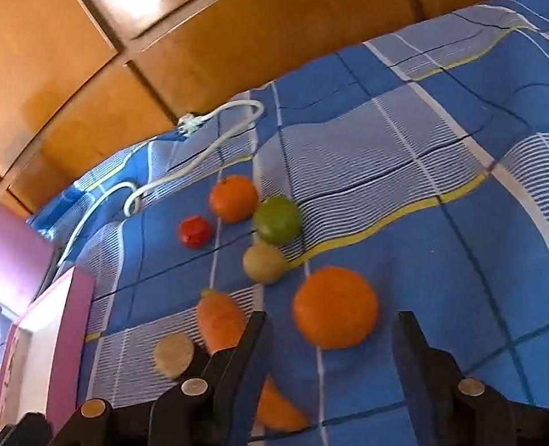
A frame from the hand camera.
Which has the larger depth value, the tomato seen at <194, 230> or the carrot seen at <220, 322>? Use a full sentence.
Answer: Looking at the tomato seen at <194, 230> and the carrot seen at <220, 322>, the one further back is the tomato.
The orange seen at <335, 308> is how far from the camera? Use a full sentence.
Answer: Looking through the camera, the orange seen at <335, 308> is about 0.156 m away.
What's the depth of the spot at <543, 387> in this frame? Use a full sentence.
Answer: The depth of the spot at <543, 387> is 0.094 m.
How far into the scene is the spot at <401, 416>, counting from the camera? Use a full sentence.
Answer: The spot at <401, 416> appears at a camera distance of 0.126 m.
